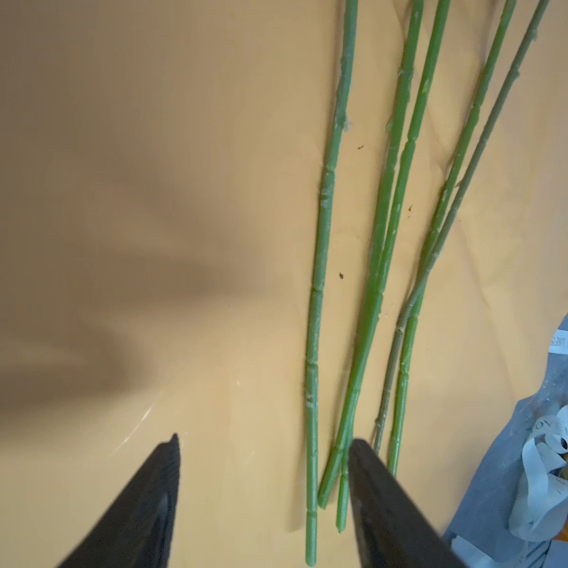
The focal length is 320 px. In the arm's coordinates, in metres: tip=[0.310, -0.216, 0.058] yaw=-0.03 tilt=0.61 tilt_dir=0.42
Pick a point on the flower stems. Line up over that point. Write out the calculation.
Flower stems: pixel (379, 220)
Where the gripper would land: (195, 393)
Offset right in the image ≈ 0.099 m
Offset up in the image ≈ 0.063 m
Image right, in the arm's axes = (cos(yaw), sin(yaw)) = (cos(-0.03), sin(-0.03)) = (1.000, -0.030)
Image up, in the arm's axes = (-sin(yaw), cos(yaw)) = (0.030, 1.000)
Move = offset right × image right + offset up × image up = 0.099 × (1.000, -0.030) + 0.063 × (0.030, 1.000) = (0.101, 0.060) m
Target = tip + move = (0.310, -0.216) + (0.101, 0.060) = (0.411, -0.156) m
Length of the move = √(0.101² + 0.060²) = 0.117 m
Lined up before moving (within 0.02 m)? 0.117 ≥ 0.02, so no
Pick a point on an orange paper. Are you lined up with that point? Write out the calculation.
Orange paper: pixel (17, 221)
Where the gripper would land: (195, 393)
Offset right in the image ≈ -0.051 m
Offset up in the image ≈ 0.066 m
Image right, in the arm's axes = (cos(yaw), sin(yaw)) = (cos(-0.03), sin(-0.03)) = (1.000, -0.030)
Image up, in the arm's axes = (-sin(yaw), cos(yaw)) = (0.030, 1.000)
Move = offset right × image right + offset up × image up = -0.051 × (1.000, -0.030) + 0.066 × (0.030, 1.000) = (-0.049, 0.068) m
Target = tip + move = (0.310, -0.216) + (-0.049, 0.068) = (0.261, -0.148) m
Length of the move = √((-0.049)² + 0.068²) = 0.084 m
Lined up (within 0.02 m)? 0.084 ≥ 0.02, so no
